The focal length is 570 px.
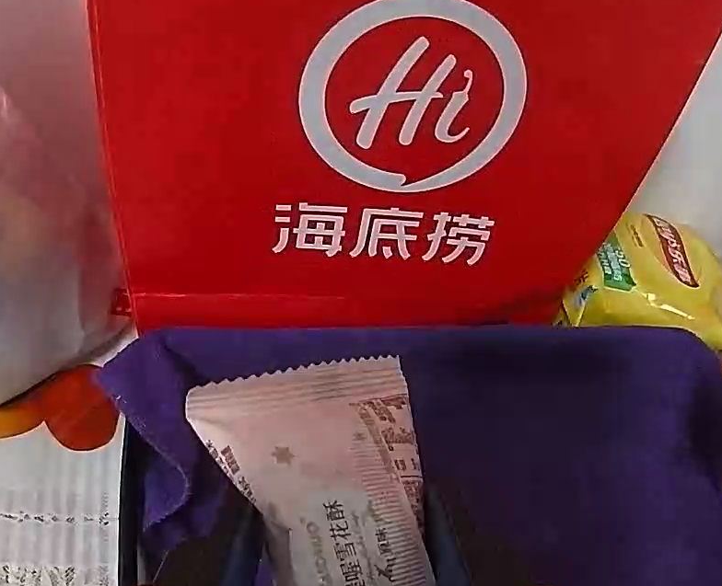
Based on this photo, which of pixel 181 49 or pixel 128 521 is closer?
pixel 181 49

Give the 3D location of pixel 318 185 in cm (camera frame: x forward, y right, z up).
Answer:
(21.8, -1.6, 4.2)

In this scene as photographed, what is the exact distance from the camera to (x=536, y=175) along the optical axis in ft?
0.739

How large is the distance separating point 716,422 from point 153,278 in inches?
12.57

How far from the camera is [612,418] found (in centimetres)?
29.5

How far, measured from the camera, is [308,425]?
0.111m

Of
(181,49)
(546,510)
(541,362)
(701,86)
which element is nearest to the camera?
(181,49)

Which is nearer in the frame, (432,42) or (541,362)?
(432,42)

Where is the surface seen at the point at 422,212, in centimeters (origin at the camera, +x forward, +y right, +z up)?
(23.4, 2.5, 3.4)

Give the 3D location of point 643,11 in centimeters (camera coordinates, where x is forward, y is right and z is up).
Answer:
(17.0, 10.2, 10.5)

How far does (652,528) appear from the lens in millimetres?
251

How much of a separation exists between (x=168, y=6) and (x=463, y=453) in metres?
0.230

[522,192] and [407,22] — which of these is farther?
[522,192]

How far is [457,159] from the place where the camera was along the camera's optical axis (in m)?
0.216

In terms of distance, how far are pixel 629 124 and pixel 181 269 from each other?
0.654ft

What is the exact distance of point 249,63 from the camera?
0.574ft

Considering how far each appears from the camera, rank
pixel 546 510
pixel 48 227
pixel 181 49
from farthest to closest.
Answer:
1. pixel 546 510
2. pixel 48 227
3. pixel 181 49

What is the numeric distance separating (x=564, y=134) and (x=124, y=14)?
16.7 centimetres

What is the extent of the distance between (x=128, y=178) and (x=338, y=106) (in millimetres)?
82

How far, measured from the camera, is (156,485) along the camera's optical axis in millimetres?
202

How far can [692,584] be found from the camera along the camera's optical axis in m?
0.228

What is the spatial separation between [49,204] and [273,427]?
0.180 metres

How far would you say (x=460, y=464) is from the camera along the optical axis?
0.861ft
